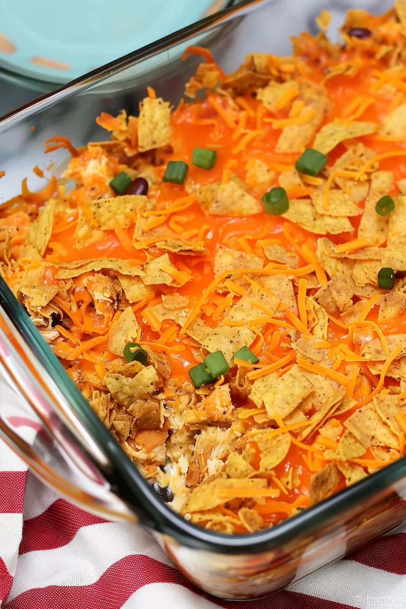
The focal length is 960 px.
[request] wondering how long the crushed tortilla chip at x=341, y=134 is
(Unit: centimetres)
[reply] 3.6 centimetres
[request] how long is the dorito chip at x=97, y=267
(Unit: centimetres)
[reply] 4.0 centimetres
